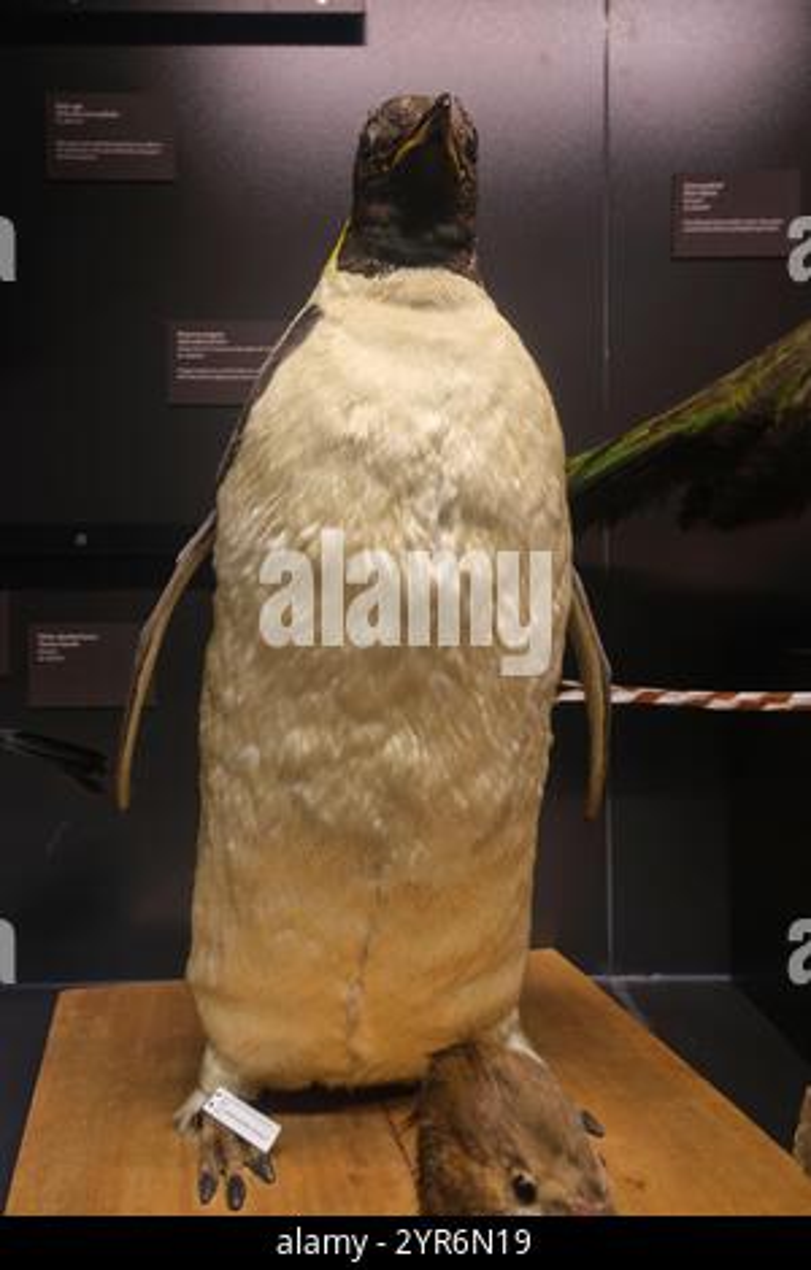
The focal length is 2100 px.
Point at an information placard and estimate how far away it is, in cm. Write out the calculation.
Position in the image: (736, 214)
Endpoints: (674, 222), (801, 204)
Size in the image = sqrt((801 - 674)^2 + (222 - 204)^2) = 128 px
Actual size: about 13.4 cm
Distance = focal length * actual size / size in the image = 2100 * 13.4 / 128 = 219.8 cm
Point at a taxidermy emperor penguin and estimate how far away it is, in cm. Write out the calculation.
Position in the image: (377, 736)
Endpoints: (239, 1198), (441, 95)
Size in the image = sqrt((441 - 239)^2 + (1198 - 95)^2) = 1121 px
Actual size: about 92.7 cm
Distance = focal length * actual size / size in the image = 2100 * 92.7 / 1121 = 173.7 cm
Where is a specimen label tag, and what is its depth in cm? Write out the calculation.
Position in the image: (241, 1120)
Endpoints: (209, 1098), (274, 1141)
Size in the image = sqrt((274 - 209)^2 + (1141 - 1098)^2) = 78 px
Actual size: about 6.5 cm
Distance = focal length * actual size / size in the image = 2100 * 6.5 / 78 = 175.0 cm
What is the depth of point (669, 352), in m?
2.243
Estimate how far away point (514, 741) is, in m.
1.748
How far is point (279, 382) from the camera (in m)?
1.750
